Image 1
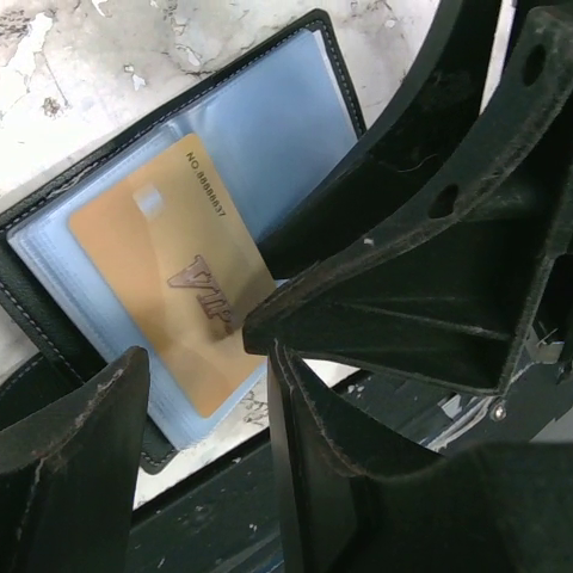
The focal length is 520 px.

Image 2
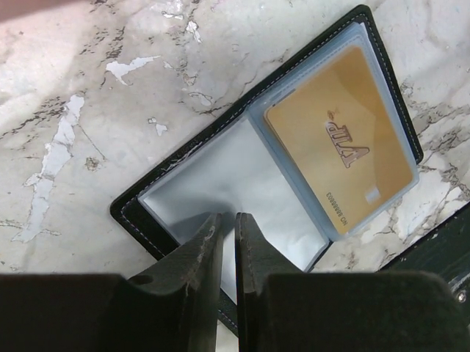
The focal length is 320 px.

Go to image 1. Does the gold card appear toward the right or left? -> left
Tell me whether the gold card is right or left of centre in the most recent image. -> right
